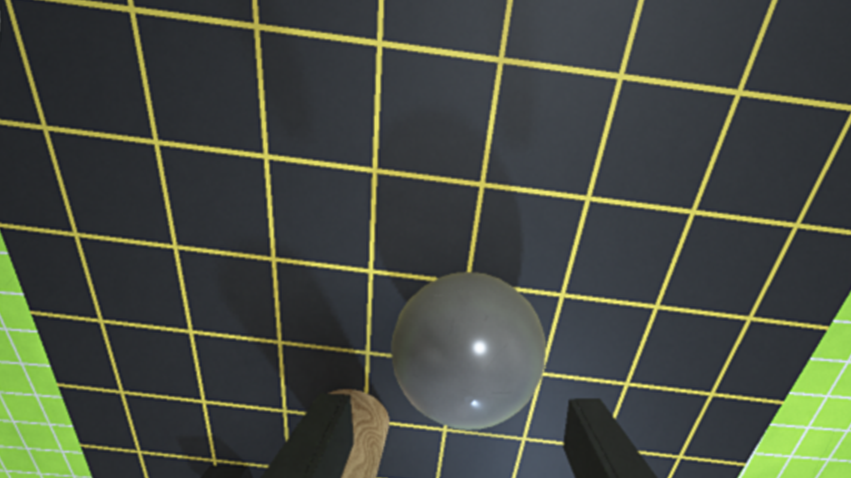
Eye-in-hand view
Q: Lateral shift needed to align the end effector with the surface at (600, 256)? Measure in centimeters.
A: right 7.0 cm
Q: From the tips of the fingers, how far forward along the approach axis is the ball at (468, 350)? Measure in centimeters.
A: ~1.1 cm
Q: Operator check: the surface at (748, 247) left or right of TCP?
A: right
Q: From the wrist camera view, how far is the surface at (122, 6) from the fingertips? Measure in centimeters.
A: ~20.6 cm
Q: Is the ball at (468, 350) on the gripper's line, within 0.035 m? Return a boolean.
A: true
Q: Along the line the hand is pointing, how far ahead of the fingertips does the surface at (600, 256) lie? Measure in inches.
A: ~2.7 in
